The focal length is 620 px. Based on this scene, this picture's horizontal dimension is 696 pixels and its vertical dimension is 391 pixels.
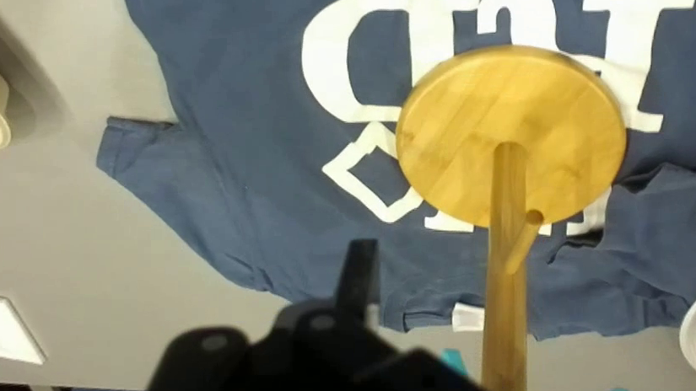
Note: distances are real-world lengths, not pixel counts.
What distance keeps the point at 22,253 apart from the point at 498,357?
0.553m

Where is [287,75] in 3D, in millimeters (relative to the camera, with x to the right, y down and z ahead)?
(-42, -86, 449)

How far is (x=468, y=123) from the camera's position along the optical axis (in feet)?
1.403

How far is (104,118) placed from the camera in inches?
20.54

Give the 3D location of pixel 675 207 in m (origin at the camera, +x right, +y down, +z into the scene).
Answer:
(0.242, 0.009, 0.434)

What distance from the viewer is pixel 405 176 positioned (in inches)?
19.36

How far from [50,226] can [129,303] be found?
12.6 cm

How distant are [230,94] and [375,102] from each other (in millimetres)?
110

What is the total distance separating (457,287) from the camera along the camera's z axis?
0.573 meters

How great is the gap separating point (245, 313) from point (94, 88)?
0.959ft

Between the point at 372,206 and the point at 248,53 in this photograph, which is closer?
the point at 248,53

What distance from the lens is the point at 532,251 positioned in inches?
20.04

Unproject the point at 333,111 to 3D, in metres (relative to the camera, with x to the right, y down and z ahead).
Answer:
(-0.010, -0.062, 0.462)

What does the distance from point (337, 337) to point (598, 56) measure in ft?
1.094

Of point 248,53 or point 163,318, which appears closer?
point 248,53

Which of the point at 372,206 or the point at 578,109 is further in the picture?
the point at 372,206

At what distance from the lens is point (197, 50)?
450mm

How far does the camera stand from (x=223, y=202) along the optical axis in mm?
558

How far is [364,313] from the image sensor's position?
12.8 cm

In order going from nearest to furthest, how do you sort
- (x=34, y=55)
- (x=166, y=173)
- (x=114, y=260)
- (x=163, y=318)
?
(x=34, y=55)
(x=166, y=173)
(x=114, y=260)
(x=163, y=318)

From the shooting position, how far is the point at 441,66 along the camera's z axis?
0.409 m

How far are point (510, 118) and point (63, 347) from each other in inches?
25.77

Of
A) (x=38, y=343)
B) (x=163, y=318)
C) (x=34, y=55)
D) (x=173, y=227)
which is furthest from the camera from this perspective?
(x=38, y=343)
